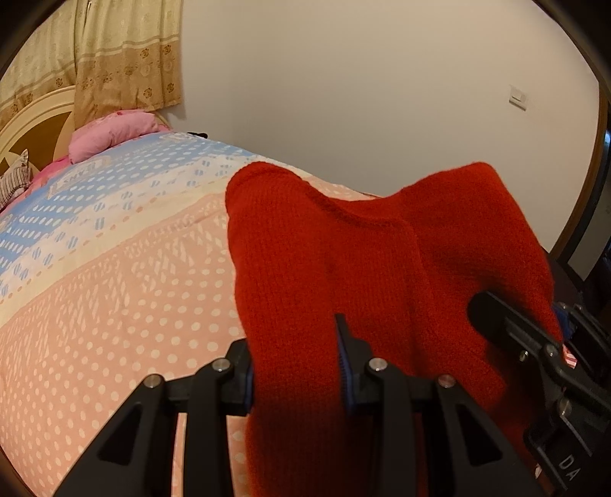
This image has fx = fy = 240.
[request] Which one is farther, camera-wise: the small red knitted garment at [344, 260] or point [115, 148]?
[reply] I'd go with point [115, 148].
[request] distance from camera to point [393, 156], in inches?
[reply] Maybe 41.8 in.
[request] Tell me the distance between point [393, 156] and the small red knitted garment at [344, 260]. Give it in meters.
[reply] Roughly 1.155 m in a straight line.
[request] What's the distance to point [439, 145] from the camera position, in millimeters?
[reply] About 866 mm.
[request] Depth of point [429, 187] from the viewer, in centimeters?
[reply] Point [429, 187] sits about 14.7 cm away.
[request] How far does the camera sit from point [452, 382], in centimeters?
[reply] The camera is 6.5 cm from point [452, 382].
